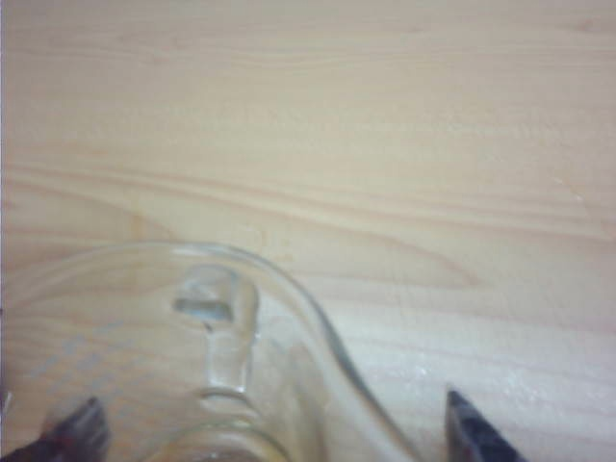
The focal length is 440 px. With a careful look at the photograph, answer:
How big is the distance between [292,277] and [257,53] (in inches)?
6.97

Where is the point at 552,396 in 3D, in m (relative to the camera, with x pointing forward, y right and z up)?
(0.112, 0.061, -0.042)

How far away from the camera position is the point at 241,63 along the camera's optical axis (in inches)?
10.39

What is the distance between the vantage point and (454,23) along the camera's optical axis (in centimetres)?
26.3

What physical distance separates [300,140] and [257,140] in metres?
0.021

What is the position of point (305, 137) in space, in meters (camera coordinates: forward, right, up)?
(0.203, -0.004, 0.043)

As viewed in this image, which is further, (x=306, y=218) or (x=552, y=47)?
(x=552, y=47)

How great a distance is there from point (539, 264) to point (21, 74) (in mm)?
331

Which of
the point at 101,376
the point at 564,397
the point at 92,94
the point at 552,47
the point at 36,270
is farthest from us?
the point at 92,94

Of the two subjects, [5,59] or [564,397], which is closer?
[564,397]

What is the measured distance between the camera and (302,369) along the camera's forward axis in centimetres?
12.6

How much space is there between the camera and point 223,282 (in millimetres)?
150

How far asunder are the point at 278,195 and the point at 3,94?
8.72 inches

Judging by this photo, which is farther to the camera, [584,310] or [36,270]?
[36,270]

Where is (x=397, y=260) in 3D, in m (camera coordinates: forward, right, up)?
(0.147, 0.028, -0.010)

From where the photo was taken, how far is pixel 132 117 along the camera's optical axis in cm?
23.6

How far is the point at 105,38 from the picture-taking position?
0.321m

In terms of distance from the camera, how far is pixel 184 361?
13.3 cm

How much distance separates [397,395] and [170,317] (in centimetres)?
7.6

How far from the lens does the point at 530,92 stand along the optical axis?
20.3 cm

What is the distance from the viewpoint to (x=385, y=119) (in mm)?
204

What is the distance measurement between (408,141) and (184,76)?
0.485 ft

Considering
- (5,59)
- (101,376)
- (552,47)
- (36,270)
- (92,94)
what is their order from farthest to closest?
(5,59)
(92,94)
(552,47)
(36,270)
(101,376)
